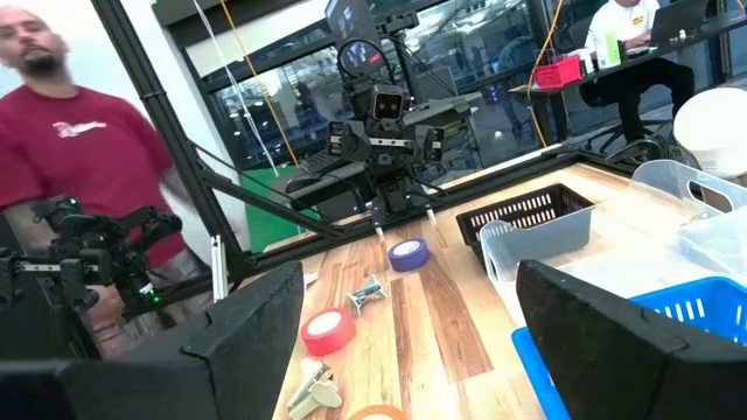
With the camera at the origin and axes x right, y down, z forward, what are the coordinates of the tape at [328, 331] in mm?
(-63, 145, 446)
